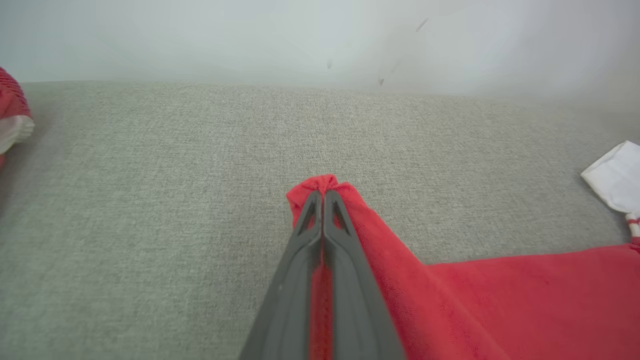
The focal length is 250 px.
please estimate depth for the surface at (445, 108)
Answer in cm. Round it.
approximately 21 centimetres

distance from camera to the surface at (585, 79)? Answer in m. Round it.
approximately 0.40 metres

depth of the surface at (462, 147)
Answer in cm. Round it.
approximately 18 centimetres

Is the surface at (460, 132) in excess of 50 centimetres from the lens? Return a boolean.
false

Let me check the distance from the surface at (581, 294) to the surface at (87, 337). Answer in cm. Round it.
approximately 22 centimetres

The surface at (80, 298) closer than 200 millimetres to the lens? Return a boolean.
true

